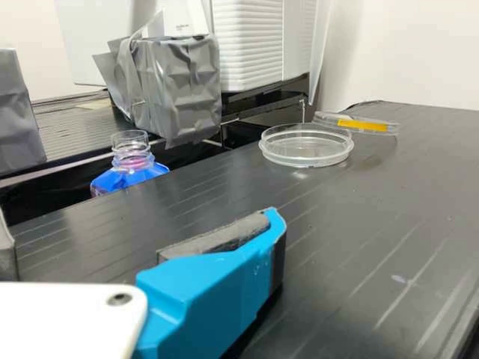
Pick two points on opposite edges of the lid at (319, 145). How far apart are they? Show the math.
Real size ≈ 9.1 cm
Endpoints: (259, 145), (353, 145)
Size in pixels = 353 - 259 = 94 px
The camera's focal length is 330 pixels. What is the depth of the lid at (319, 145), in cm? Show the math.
Depth = focal length * real size / size in pixels = 330 * 9.1 / 94 = 31.9 cm
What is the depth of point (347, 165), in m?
0.297
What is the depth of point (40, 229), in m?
0.217
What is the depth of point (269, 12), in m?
0.477
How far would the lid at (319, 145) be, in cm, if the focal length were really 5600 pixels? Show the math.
Depth = focal length * real size / size in pixels = 5600 * 9.1 / 94 = 542.1 cm
